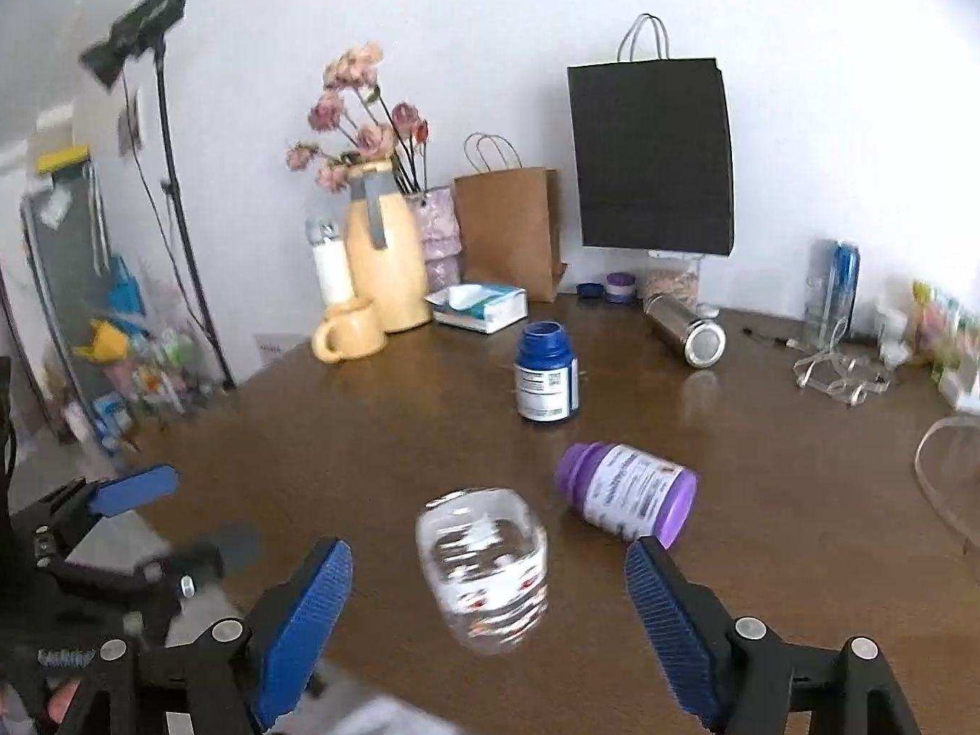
Q: Picture a shutter sliding down over the image from the top. Which gets covered first: the purple bottle @ (628, 490) or the steel flask?
A: the steel flask
Q: Scanning the image like a line of Arabic text, which would you come to first, the yellow jug or the blue bottle @ (547, 380)?
A: the blue bottle
Q: Which side of the image centre has room free of the steel flask, right or left?
A: left
Q: From which side of the photo should a sideways-moving cover start so that the purple bottle @ (628, 490) stays visible longer than the yellow jug, right or left?
A: left
Q: Viewing this photo on a small screen that starts at the top and scrolls down, which of the steel flask or the purple bottle @ (628, 490) comes into view last?
A: the purple bottle
Q: After exchanging the positions of the purple bottle @ (628, 490) and the yellow jug, would the camera see the yellow jug as the more distant of the two?
A: no
